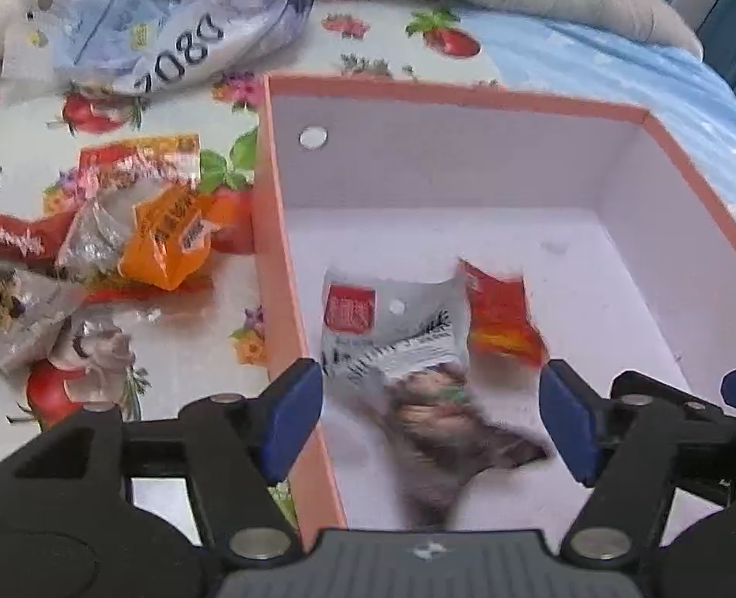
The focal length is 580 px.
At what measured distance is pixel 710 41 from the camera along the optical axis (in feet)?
6.439

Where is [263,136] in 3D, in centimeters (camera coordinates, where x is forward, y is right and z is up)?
(31.8, -6.1, 9.1)

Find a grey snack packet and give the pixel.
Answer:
(403, 363)

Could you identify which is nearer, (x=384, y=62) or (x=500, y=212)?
(x=500, y=212)

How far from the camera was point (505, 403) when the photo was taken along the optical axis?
0.354 meters

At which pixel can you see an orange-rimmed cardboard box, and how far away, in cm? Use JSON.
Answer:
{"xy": [704, 185], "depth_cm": 36.2}

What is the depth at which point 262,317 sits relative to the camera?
36.6 centimetres

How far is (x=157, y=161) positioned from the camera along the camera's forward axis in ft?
1.290

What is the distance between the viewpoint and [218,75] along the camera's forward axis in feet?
1.619

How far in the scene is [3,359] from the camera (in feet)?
0.952

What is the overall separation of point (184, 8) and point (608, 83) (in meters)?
0.518

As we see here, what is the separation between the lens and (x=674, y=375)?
400mm

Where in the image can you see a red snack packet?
(500,321)

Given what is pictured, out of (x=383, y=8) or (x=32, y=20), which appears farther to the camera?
(x=383, y=8)

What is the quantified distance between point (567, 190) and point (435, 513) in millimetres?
297

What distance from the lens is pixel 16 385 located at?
30.0cm

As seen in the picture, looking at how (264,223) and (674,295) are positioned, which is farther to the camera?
(674,295)

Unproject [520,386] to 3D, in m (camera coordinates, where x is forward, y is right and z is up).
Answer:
(0.363, 0.098, -0.058)

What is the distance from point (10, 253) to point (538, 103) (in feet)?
1.262

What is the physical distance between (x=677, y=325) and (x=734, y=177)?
13.43 inches
